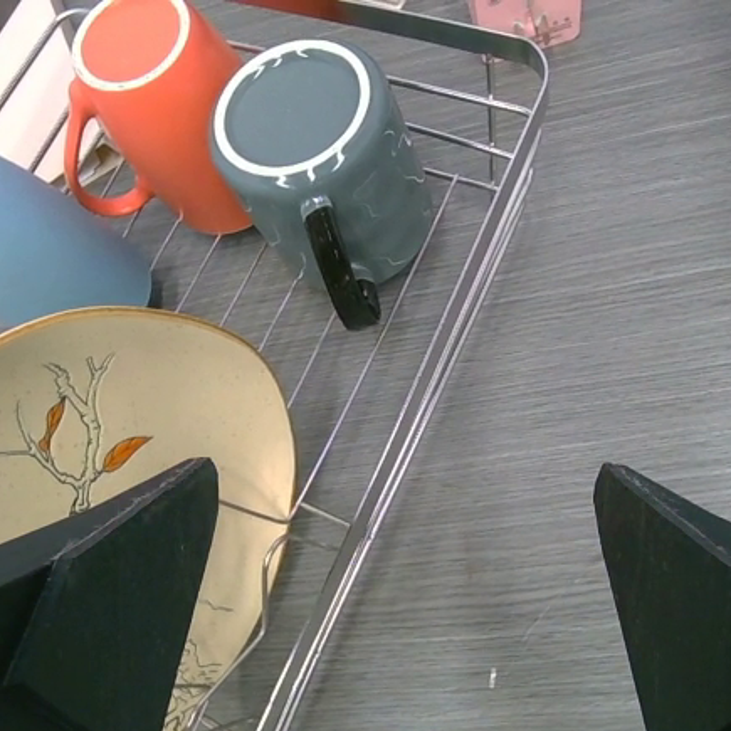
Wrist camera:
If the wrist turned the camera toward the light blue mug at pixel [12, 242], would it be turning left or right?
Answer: left
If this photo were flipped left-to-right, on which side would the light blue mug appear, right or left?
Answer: right
